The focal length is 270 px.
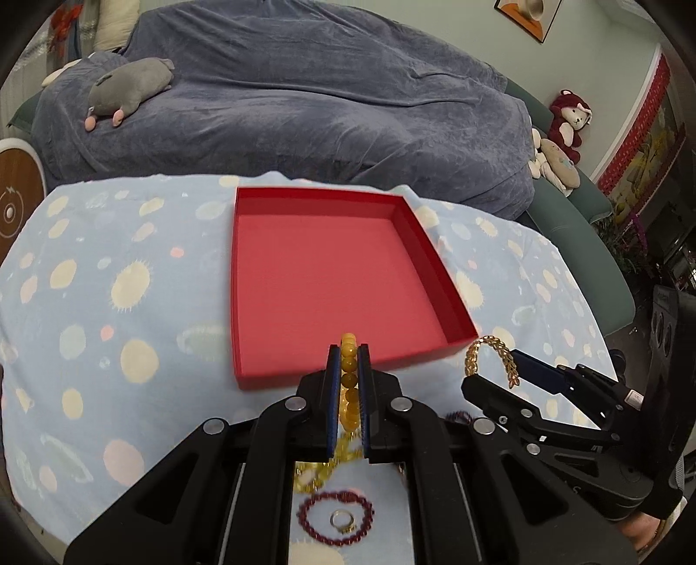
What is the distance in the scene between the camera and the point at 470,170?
0.920 metres

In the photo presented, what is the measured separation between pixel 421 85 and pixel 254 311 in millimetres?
1309

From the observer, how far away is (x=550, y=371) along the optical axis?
0.145 meters

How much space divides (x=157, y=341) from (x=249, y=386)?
0.355ft

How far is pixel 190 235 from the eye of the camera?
0.294m

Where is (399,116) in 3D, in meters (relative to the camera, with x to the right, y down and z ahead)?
(0.225, -0.730, 0.999)

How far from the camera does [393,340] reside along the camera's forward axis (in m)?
0.286

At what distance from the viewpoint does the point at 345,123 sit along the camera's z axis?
77.4cm

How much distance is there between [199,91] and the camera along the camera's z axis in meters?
0.749

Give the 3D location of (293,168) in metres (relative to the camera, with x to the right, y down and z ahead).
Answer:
(-0.176, -0.365, 0.790)

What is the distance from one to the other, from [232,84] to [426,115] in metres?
0.874

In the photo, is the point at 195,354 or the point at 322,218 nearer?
the point at 195,354

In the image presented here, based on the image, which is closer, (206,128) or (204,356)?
(204,356)

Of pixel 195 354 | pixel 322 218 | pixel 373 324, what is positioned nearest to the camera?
pixel 195 354

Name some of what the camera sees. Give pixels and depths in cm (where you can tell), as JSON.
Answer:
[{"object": "empty red box", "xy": [331, 279], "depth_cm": 31.4}, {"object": "gold chain cuff bangle", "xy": [492, 351]}, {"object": "yellow bead bracelet", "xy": [348, 370]}, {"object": "dark red bead bracelet", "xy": [336, 523]}]

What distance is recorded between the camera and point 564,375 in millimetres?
136

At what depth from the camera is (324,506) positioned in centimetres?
16.6

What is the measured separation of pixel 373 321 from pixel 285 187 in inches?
7.90
